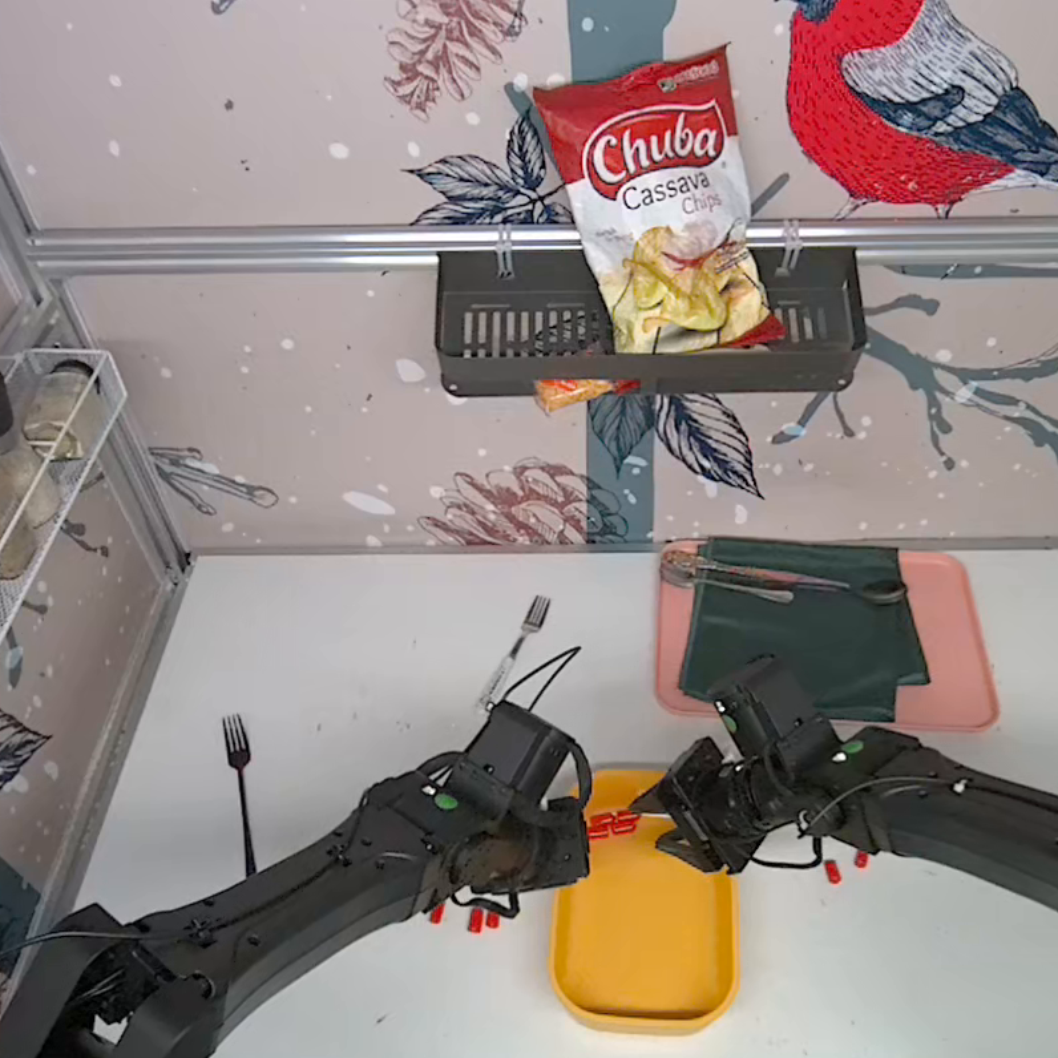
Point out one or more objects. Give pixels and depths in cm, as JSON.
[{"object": "silver fork", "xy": [536, 618], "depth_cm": 115.8}, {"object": "iridescent metal spoon", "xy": [687, 569], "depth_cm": 120.5}, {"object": "black fork", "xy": [234, 729], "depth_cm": 105.1}, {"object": "dark green cloth napkin", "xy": [762, 616], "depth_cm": 116.8}]
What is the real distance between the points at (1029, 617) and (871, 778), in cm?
63.6
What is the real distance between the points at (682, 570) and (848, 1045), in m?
0.572
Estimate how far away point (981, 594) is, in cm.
118.4
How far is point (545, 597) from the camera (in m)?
1.172
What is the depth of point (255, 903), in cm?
50.9
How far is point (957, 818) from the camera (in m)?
0.580
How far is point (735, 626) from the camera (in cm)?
115.1
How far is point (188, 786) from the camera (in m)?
1.014
